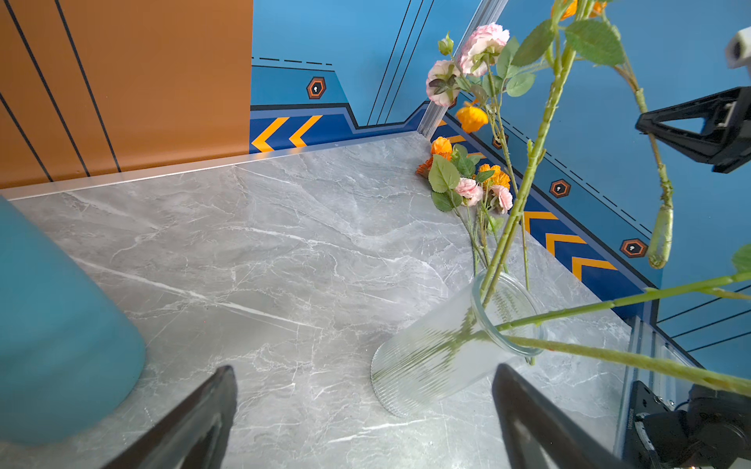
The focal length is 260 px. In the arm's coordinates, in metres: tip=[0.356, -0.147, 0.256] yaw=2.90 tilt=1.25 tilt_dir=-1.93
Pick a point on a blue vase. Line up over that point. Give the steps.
Blue vase: at (71, 344)
Where the gripper would land: (282, 457)
Gap right in the image ≈ -0.155 m
Gap up in the image ≈ 0.041 m
Image right, in the arm's axes = (cos(yaw), sin(yaw)) = (cos(2.90), sin(2.90)) = (-0.971, 0.239)
Image up, in the arm's axes = (-sin(yaw), cos(yaw)) = (-0.239, -0.971)
Move = gap right · image right + gap up · image up = -0.155 · (-0.971, 0.239) + 0.041 · (-0.239, -0.971) = (0.141, -0.077) m
Goal = tip + move = (0.356, -0.147) + (0.141, -0.077) = (0.497, -0.224) m
Distance to move = √(0.141² + (-0.077)²) = 0.161 m
Lined up before the move (within 0.02 m)? 0.161 ≥ 0.02, so no
